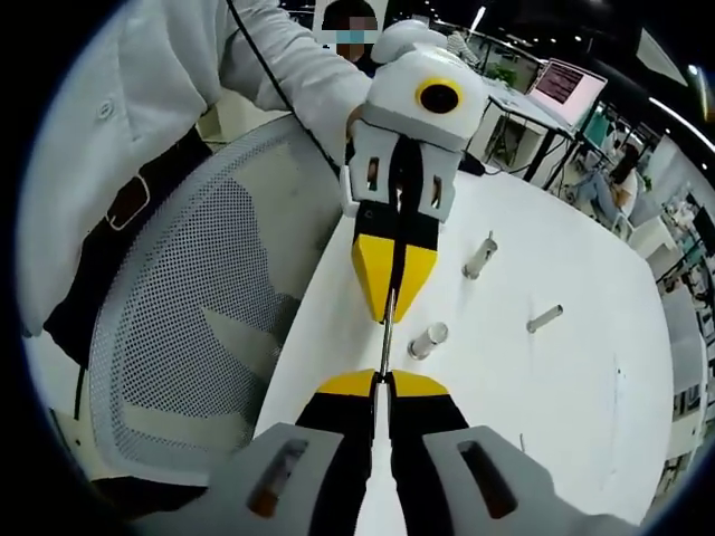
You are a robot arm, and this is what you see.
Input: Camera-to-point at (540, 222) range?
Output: Approx. 411 mm
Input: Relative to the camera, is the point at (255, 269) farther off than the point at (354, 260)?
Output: Yes
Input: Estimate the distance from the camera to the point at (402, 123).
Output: Approx. 135 mm
